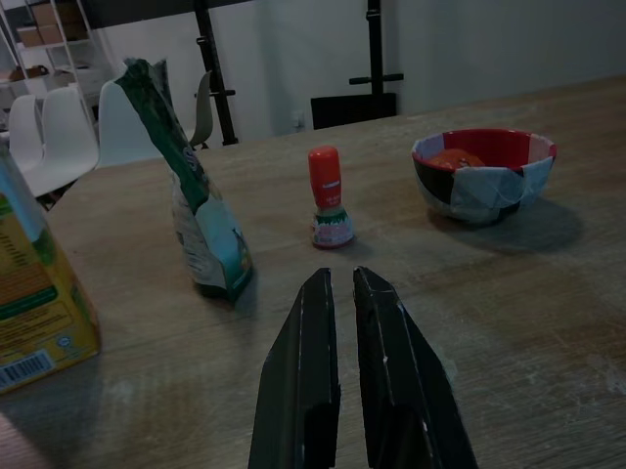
pixel 284,171 camera depth: 57 centimetres.
pixel 260,405 camera depth: 7 centimetres.
pixel 353,245 camera depth: 37 centimetres.
pixel 256,252 camera depth: 38 centimetres.
pixel 242,185 camera depth: 54 centimetres.
pixel 145,232 camera depth: 45 centimetres.
lens-to-pixel 241,293 distance: 32 centimetres.
distance between pixel 145,232 and pixel 256,252: 16 centimetres.
